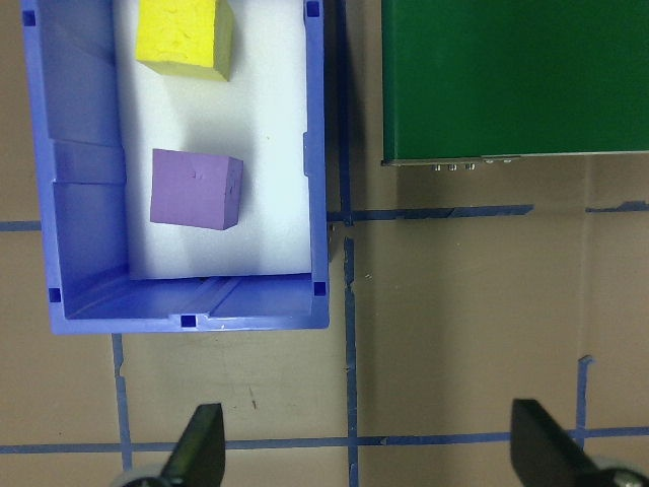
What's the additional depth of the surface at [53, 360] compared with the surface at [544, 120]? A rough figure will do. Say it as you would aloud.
One hundred five millimetres

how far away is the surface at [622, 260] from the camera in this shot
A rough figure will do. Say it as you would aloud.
Four hundred sixty-six millimetres

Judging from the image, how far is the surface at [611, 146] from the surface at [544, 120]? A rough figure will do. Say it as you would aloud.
Sixty millimetres

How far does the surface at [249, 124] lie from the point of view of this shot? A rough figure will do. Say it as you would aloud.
Four hundred twenty-three millimetres

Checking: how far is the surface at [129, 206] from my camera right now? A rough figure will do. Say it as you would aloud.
Four hundred thirty-two millimetres

